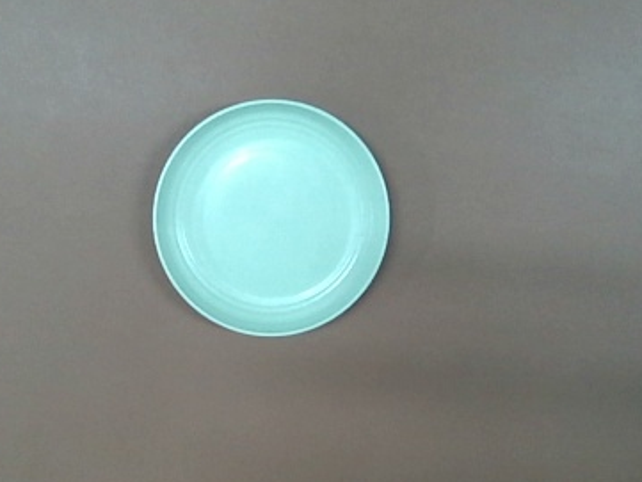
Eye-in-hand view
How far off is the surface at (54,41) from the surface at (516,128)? 39.7 cm.
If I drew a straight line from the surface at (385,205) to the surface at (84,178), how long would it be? 26.0 cm.
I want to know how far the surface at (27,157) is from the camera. 58.8 cm.
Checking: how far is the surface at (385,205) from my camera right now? 59.0 cm.
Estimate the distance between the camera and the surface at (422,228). 62.2 cm.
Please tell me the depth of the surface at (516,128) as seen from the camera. 61.6 cm.
